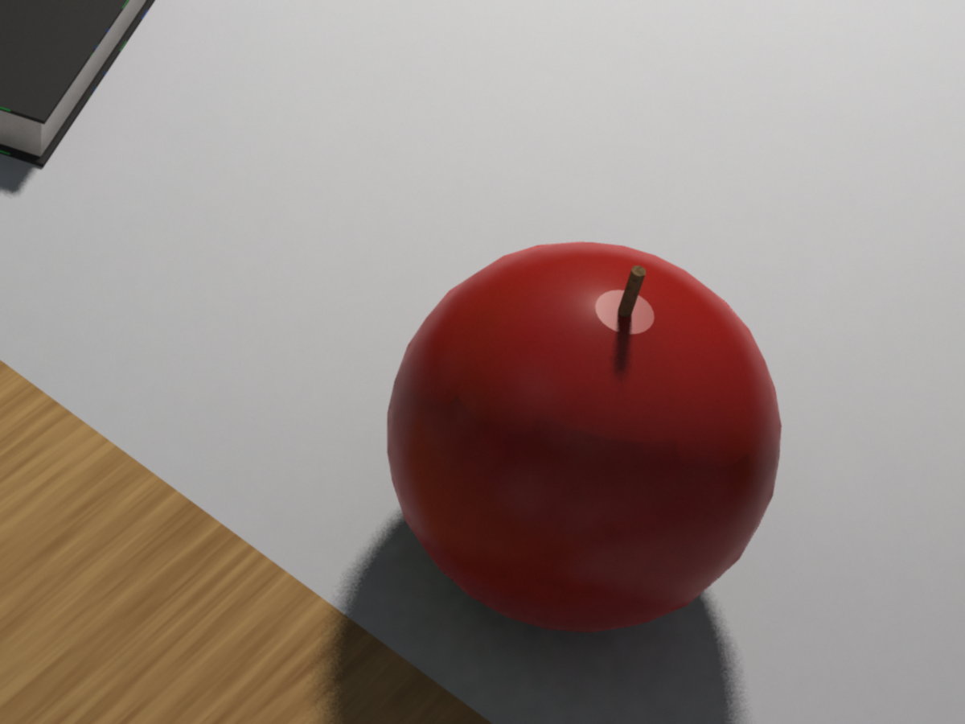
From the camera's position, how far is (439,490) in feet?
1.123

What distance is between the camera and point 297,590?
0.372 m

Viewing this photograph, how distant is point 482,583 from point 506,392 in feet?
0.121

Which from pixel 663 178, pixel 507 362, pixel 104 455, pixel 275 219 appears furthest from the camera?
pixel 663 178

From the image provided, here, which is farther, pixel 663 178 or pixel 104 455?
pixel 663 178

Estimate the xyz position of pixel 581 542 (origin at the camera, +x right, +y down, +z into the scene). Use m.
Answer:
(0.017, 0.031, 0.334)

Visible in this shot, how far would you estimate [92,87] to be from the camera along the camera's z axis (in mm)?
454

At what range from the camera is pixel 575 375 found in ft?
1.093

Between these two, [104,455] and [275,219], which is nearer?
[104,455]

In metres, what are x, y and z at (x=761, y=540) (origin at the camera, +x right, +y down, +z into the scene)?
(0.057, 0.036, 0.401)

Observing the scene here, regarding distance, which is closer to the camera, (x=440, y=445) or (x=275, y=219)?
(x=440, y=445)

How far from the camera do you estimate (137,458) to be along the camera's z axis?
15.19 inches

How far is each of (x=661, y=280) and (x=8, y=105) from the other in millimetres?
159

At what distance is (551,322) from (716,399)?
0.031 m

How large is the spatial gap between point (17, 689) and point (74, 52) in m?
0.159

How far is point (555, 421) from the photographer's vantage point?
0.331 metres

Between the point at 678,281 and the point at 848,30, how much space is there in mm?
197

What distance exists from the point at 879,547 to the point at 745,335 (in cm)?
7.4

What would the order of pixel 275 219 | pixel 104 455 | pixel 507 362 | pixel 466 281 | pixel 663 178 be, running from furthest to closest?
pixel 663 178
pixel 275 219
pixel 104 455
pixel 466 281
pixel 507 362

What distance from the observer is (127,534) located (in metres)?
0.373

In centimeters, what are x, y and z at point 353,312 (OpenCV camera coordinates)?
(-2.8, -1.1, 42.3)

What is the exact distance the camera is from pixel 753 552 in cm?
39.8

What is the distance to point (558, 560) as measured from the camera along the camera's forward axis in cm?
33.7
